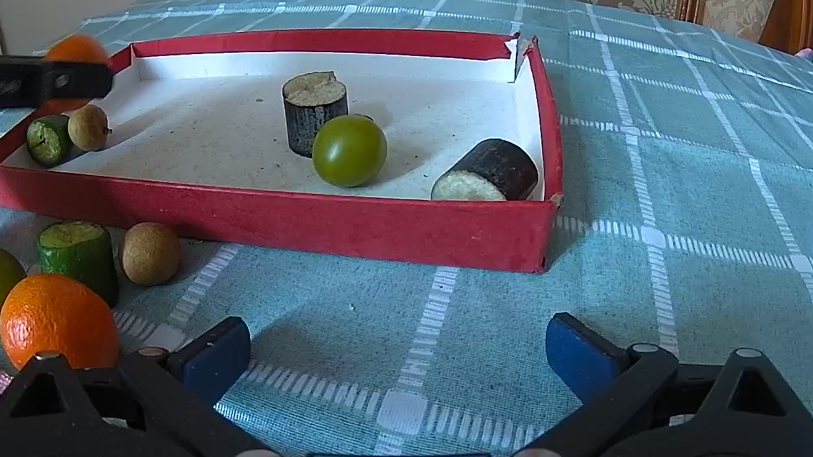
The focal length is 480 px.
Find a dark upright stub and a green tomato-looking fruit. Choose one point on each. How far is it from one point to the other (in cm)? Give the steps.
Dark upright stub: pixel (315, 110), depth ≈ 23.4 cm
Green tomato-looking fruit: pixel (350, 151), depth ≈ 20.7 cm
Difference across the image ≈ 3.2 cm
Depth difference = 23.4 - 20.7 = 2.7 cm
Straight-line distance = √(difference across the image² + depth difference²) = √(3.2² + 2.7²) = 4.2 cm
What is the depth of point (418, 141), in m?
0.260
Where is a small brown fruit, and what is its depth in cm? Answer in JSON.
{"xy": [87, 127], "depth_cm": 24.7}
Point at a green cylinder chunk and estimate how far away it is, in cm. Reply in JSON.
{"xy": [76, 253], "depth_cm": 14.9}
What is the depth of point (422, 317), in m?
0.165
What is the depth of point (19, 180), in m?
0.193
